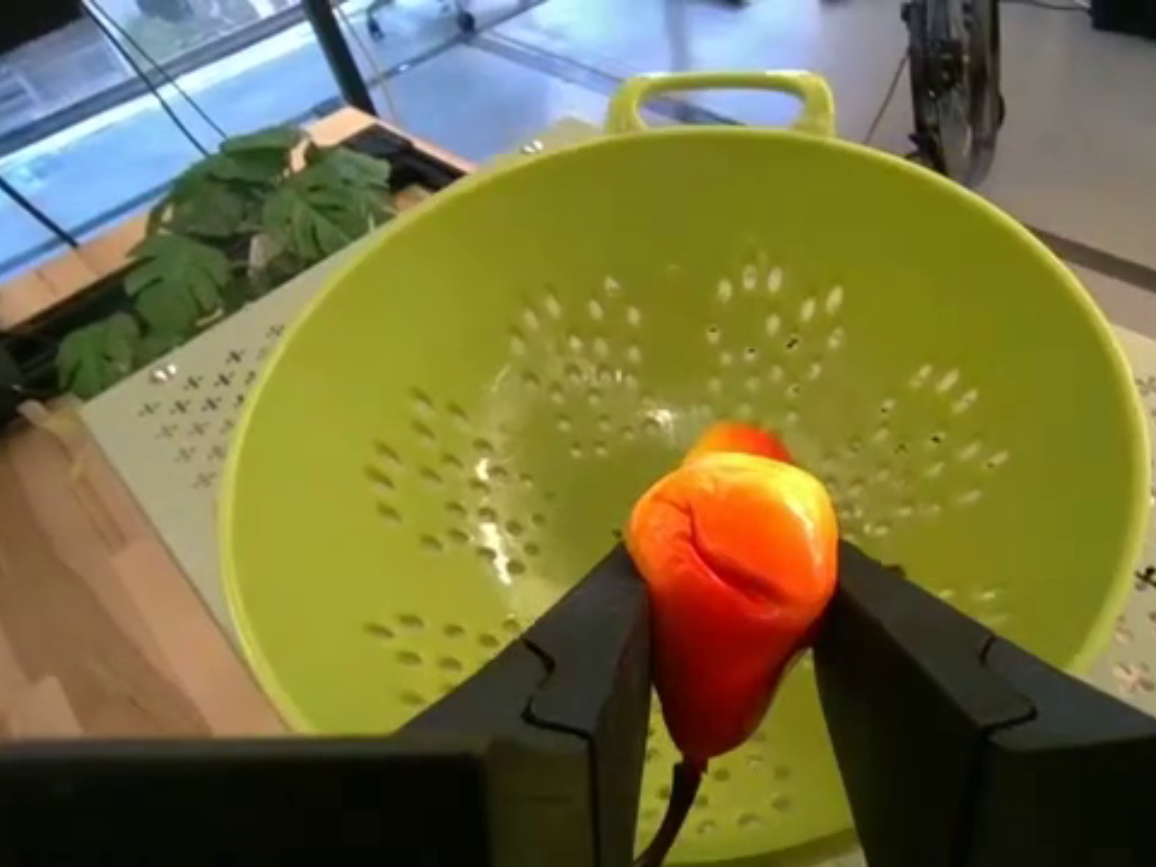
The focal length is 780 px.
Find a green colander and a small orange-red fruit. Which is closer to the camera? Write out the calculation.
Green colander: at (458, 434), depth ~ 17.4 cm
Small orange-red fruit: at (733, 591), depth ~ 8.9 cm
Compare the depths: 8.9 < 17.4
Closer to the camera: small orange-red fruit
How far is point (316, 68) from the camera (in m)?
2.95
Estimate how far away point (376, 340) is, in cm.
15.9
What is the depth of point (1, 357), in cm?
50.9
